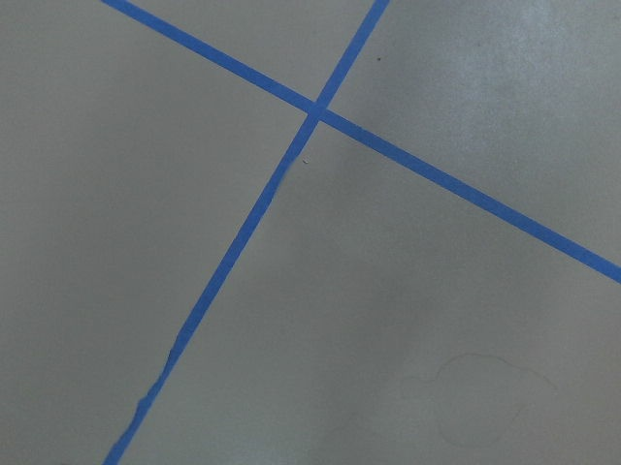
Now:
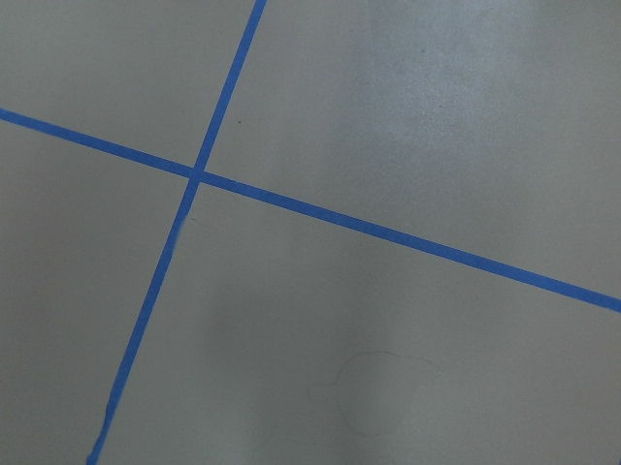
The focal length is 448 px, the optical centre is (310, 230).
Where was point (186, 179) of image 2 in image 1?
[304, 114]
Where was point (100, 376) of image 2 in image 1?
[168, 316]
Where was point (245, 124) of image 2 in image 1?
[385, 63]
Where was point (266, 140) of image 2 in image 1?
[407, 87]
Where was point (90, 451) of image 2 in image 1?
[144, 395]
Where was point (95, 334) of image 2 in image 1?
[170, 269]
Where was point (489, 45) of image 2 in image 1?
out of view
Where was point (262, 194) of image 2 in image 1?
[390, 149]
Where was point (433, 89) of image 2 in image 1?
[619, 65]
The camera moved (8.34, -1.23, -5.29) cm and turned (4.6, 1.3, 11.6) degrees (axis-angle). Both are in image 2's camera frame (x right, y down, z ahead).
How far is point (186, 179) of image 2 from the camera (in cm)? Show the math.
Match in image 1: (304, 114)
Lens distortion: small
Without the rotation = (304, 114) rotated by (-4.6, -1.3, -11.6) degrees = (275, 156)
Disparity in x = 275 − 186 = 89 px
Pixels from centre = 275 − 310 = -35 px
Depth = (focal length × move right − pixels from centre × move ahead) ÷ disparity = (448 × 8.34 − (-35) × (-5.29)) ÷ 89 = (3736.32 − 185.15) ÷ 89 = 3551.17 ÷ 89 = 39.9 cm
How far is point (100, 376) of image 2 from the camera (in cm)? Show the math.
Match in image 1: (168, 316)
Lens distortion: small
Without the rotation = (168, 316) rotated by (-4.6, -1.3, -11.6) degrees = (178, 383)
Disparity in x = 178 − 100 = 78 px
Pixels from centre = 178 − 310 = -132 px
Depth = (focal length × move right − pixels from centre × move ahead) ÷ disparity = (448 × 8.34 − (-132) × (-5.29)) ÷ 78 = (3736.32 − 698.28) ÷ 78 = 3038.04 ÷ 78 = 38.9 cm
